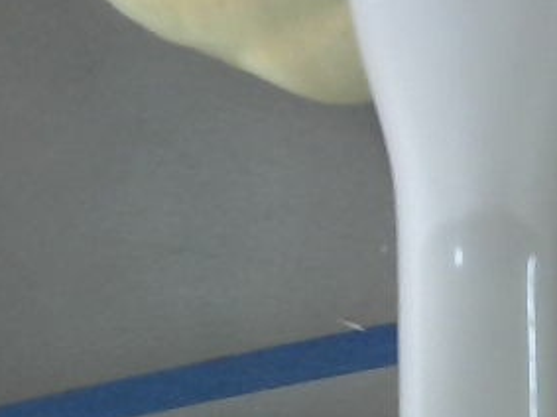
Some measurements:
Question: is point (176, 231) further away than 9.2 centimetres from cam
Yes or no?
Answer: yes

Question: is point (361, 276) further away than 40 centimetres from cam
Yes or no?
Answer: no

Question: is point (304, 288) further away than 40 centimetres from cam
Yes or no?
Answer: no

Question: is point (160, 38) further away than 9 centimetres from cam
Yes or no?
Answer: yes

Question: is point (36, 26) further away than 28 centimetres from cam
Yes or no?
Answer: no

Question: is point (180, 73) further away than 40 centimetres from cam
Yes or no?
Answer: no

